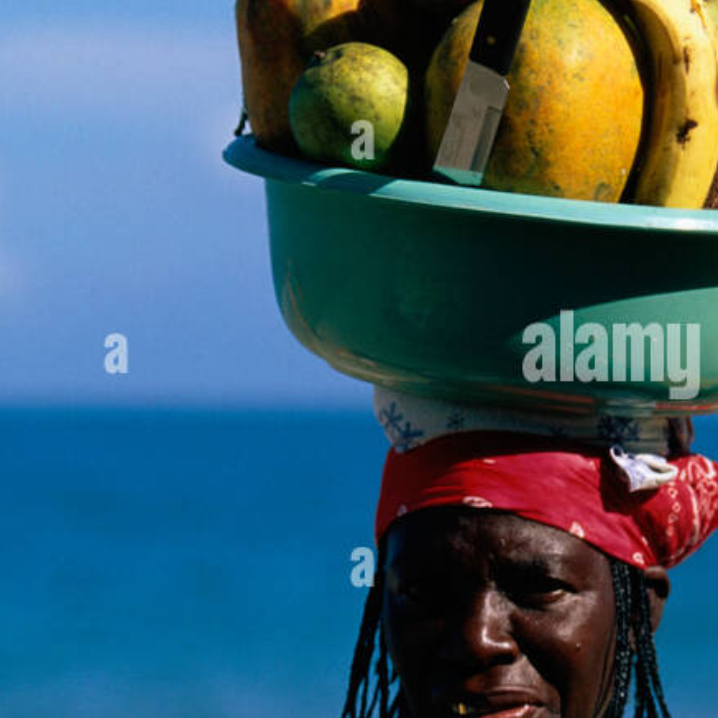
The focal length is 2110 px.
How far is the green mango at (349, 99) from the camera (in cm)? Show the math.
Edge pixels: (349, 42), (348, 168)
True size ≈ 14.7 cm
Size in the image = √((349 − 348)² + (168 − 42)²) = 126 px
Depth = focal length × true size ÷ size in the image = 2110 × 14.7 ÷ 126 = 246.2 cm
